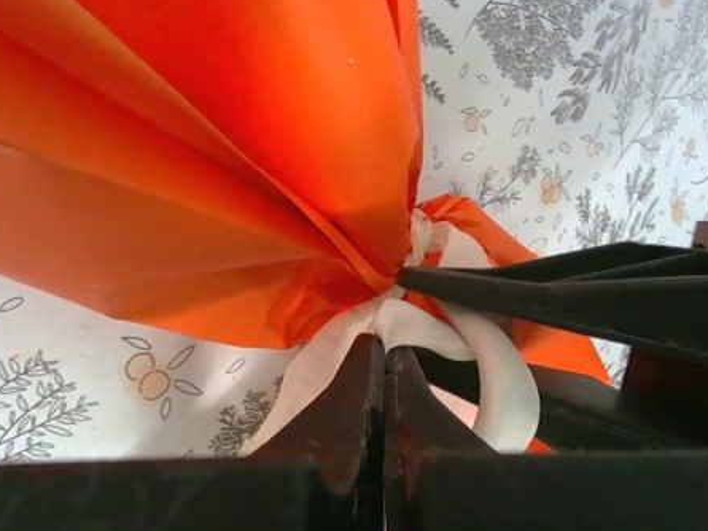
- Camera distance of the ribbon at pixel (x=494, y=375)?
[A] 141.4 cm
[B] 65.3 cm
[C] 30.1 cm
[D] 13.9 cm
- D
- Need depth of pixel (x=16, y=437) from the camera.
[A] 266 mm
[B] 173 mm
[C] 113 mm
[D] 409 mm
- B
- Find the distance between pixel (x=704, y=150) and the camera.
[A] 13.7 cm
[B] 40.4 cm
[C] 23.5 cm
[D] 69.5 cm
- B
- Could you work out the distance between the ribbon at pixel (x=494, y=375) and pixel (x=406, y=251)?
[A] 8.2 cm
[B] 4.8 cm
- B
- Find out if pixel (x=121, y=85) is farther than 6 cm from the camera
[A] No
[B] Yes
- B
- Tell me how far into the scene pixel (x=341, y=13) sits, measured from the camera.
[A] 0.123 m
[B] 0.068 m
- A
